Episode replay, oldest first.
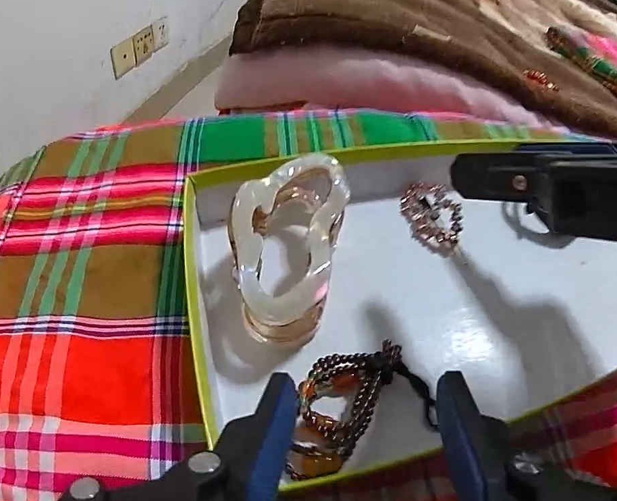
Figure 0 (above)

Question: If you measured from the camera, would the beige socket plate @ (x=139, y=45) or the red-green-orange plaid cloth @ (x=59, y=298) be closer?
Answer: the red-green-orange plaid cloth

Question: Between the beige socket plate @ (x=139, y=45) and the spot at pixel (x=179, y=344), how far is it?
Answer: It's about 111.6 cm.

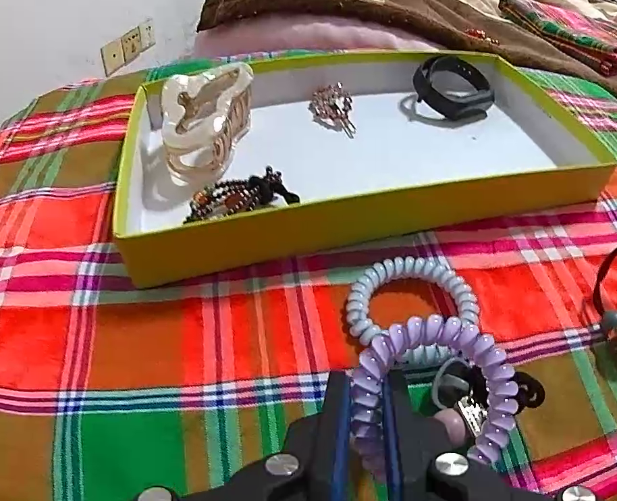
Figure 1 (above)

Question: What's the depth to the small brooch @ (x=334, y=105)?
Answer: 27.2 cm.

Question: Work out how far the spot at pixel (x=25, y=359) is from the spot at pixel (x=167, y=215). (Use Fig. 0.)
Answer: approx 11.1 cm

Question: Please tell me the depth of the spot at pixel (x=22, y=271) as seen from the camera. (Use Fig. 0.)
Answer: That's 19.5 cm.

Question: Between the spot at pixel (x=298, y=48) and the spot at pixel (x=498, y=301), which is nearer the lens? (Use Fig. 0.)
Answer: Pretty sure it's the spot at pixel (x=498, y=301).

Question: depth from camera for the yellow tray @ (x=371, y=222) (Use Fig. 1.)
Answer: Around 18.4 cm.

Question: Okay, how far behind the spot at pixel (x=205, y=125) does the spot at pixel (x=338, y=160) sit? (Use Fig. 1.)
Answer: The spot at pixel (x=338, y=160) is farther by 3.2 cm.

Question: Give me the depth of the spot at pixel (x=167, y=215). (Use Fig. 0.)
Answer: Roughly 22.6 cm from the viewpoint.

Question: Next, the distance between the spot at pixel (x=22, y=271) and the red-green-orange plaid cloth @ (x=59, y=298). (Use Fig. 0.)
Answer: I'd say 3.8 cm.

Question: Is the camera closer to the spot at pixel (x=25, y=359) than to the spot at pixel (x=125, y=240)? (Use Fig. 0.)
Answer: Yes.

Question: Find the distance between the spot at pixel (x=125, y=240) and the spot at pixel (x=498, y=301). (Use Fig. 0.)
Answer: Somewhere around 19.9 cm.

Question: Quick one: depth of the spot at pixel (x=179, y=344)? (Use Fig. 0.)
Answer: Looks like 17.6 cm.

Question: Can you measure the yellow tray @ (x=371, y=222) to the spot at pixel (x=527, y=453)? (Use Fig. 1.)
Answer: approx 11.8 cm

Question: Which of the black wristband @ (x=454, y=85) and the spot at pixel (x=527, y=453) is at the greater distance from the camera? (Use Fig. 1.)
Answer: It would be the black wristband @ (x=454, y=85).

